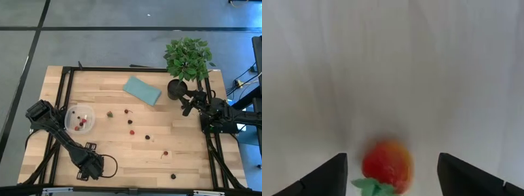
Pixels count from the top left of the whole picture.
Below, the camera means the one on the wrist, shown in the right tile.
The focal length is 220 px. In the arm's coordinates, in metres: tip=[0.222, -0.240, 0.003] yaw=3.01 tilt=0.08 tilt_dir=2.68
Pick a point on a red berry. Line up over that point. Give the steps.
Red berry: at (387, 165)
Going straight down, the gripper lands at: (387, 162)
Error right in the image ≈ -0.001 m
Error up in the image ≈ -0.001 m
Image right, in the arm's axes = (cos(yaw), sin(yaw)) = (cos(3.01), sin(3.01)) = (-0.991, 0.131)
Image up, in the arm's axes = (-sin(yaw), cos(yaw)) = (-0.131, -0.991)
Move = error right × image right + error up × image up = -0.001 × (-0.991, 0.131) + (-0.001) × (-0.131, -0.991) = (0.001, 0.001) m
Goal = tip + move = (0.222, -0.240) + (0.001, 0.001) = (0.223, -0.239) m
Length of the move = √(0.001² + 0.001²) = 0.001 m
Lined up to begin with (within 0.02 m)? 0.001 < 0.02, so yes
